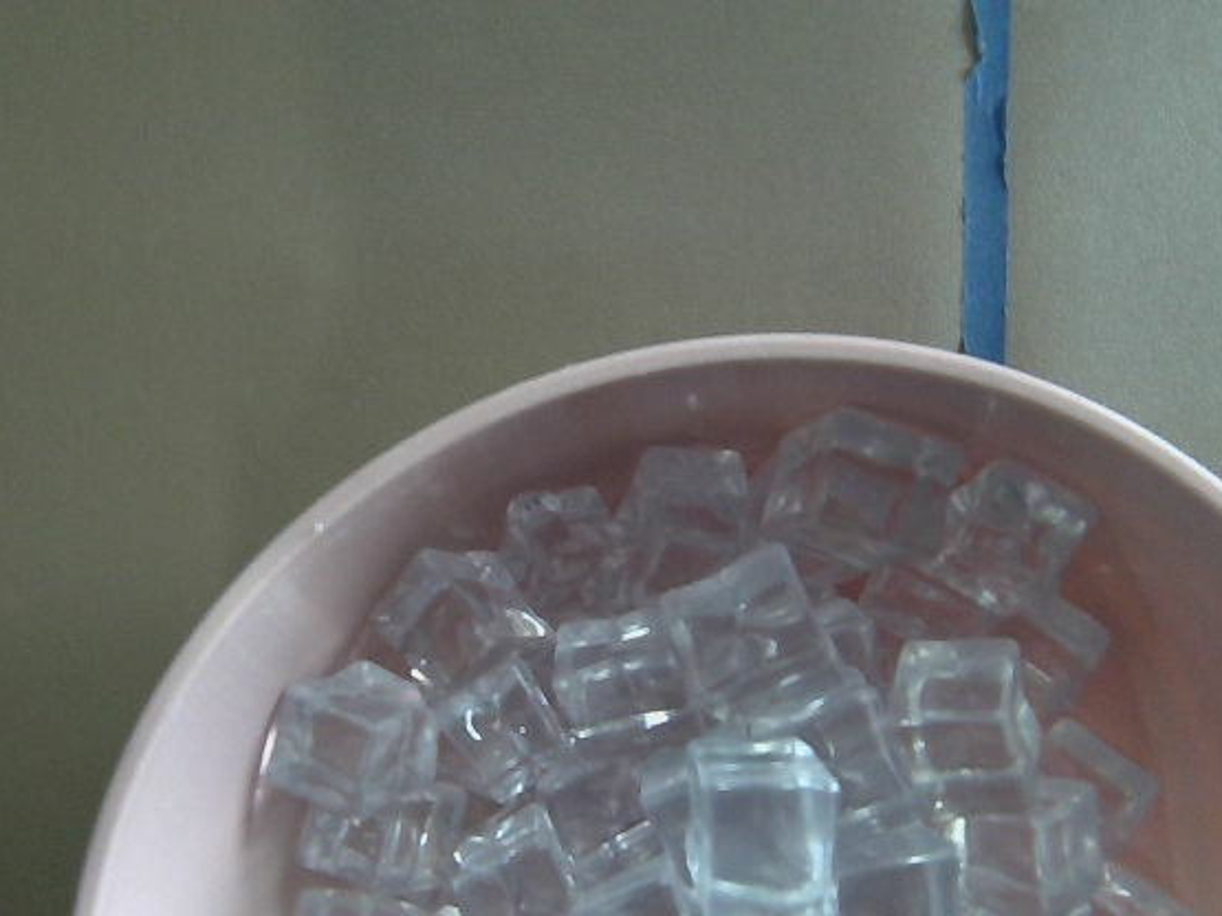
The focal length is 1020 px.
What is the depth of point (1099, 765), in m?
0.200
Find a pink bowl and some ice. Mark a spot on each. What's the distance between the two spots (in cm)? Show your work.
Pink bowl: at (179, 914), depth ≈ 16.8 cm
Ice: at (762, 793), depth ≈ 15.8 cm
Difference across the image ≈ 9.7 cm
Depth difference = 16.8 - 15.8 = 1.0 cm
Distance = sqrt(difference across the image^2 + depth difference^2) = sqrt(9.7^2 + 1.0^2) = 9.8 cm
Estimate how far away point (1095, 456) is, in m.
0.147
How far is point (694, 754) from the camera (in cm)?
16.9
